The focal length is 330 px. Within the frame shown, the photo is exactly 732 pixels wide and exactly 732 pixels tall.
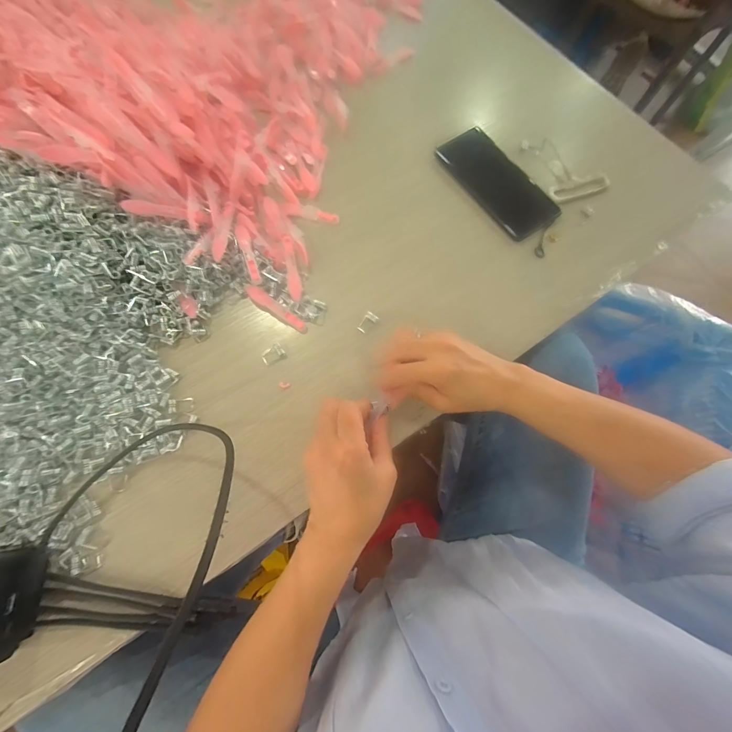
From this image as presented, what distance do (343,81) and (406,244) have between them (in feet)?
0.87

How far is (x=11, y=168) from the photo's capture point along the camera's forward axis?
1.116ft

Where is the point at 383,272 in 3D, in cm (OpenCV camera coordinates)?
(2.0, -10.6, 37.7)

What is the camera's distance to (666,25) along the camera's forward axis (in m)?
1.06

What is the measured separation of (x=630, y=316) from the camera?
0.85 meters

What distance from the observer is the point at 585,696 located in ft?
0.60

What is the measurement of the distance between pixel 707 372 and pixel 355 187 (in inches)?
36.85

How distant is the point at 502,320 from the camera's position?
367 mm

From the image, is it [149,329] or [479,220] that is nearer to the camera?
[149,329]

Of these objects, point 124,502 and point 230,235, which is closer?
point 124,502

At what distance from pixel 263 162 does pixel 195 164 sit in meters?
0.07

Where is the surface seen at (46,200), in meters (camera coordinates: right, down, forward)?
(-0.317, -0.164, 0.330)

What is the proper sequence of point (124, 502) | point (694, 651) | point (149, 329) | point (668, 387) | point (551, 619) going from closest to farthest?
point (694, 651) → point (551, 619) → point (124, 502) → point (149, 329) → point (668, 387)

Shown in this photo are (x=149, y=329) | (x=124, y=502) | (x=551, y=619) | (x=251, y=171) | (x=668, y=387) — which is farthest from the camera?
(x=668, y=387)

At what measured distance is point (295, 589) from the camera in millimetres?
241

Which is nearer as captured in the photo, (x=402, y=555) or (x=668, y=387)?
(x=402, y=555)

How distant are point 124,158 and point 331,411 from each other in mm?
336

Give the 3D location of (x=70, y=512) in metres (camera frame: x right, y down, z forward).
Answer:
(-0.259, 0.129, 0.292)

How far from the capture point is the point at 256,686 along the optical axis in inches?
8.98

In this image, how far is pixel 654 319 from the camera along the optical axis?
0.82 m

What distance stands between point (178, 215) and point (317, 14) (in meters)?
0.39

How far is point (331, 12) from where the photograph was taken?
0.48m

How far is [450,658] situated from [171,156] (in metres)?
0.53
